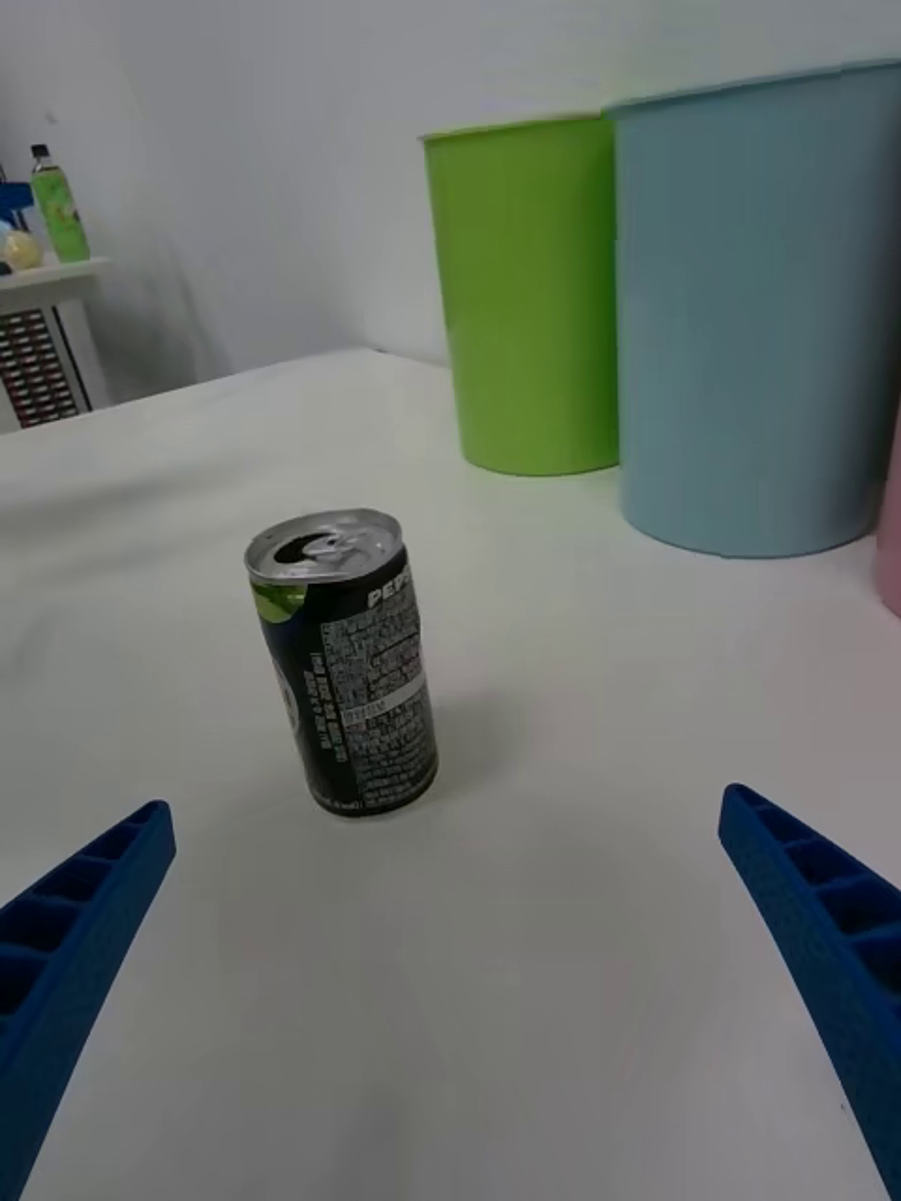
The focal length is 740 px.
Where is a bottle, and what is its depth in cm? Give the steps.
Pixel: (59, 201)
Opposite edges: (38, 209), (72, 198)
Size in pixels = √((72 − 38)² + (209 − 198)²) = 36 px
Actual size ≈ 7.2 cm
Depth = focal length × actual size / size in pixels = 740 × 7.2 / 36 = 148.0 cm
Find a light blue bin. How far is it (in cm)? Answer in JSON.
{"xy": [763, 312], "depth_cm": 33.6}
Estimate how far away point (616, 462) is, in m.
0.537
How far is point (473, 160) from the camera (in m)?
0.440
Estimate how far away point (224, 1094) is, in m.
0.194
